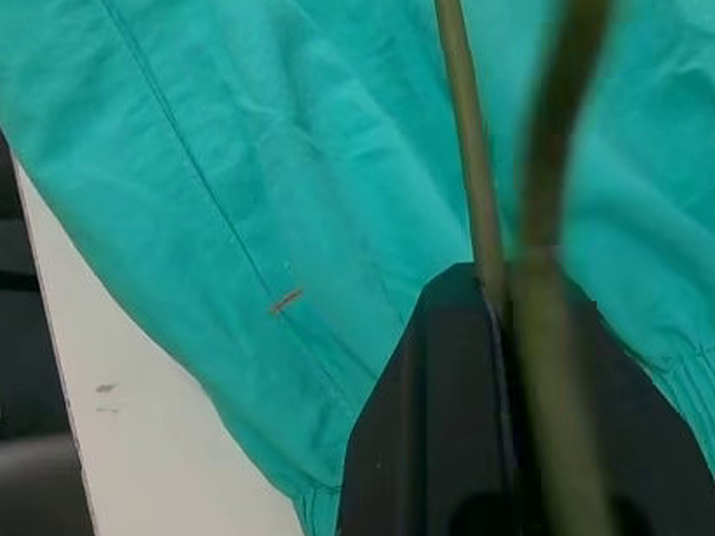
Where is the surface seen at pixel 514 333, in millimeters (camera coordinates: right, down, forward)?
(18, 7, 77)

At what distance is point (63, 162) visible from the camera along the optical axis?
0.534 feet

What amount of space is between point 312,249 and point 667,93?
0.305 feet

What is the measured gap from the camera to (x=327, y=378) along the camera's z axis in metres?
0.155

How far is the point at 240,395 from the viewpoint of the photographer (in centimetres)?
15.7

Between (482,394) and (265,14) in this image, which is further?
(265,14)

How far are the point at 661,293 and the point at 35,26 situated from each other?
158mm

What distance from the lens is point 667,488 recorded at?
0.061 metres

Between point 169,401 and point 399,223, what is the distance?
0.071 m

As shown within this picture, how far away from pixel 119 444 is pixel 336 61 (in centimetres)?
10.8

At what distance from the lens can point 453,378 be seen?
2.75 inches

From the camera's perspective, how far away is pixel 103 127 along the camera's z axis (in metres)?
0.163

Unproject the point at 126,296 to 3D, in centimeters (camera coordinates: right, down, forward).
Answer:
(-5.3, 0.6, 16.3)

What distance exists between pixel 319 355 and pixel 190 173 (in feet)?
0.173

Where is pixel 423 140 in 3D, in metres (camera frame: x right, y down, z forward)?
(0.017, -0.032, 0.169)

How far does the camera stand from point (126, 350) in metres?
0.176

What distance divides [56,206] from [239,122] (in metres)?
0.046

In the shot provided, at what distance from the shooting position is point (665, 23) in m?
0.159

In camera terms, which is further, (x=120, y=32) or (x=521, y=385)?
(x=120, y=32)

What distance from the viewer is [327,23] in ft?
0.553

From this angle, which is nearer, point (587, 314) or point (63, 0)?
point (587, 314)
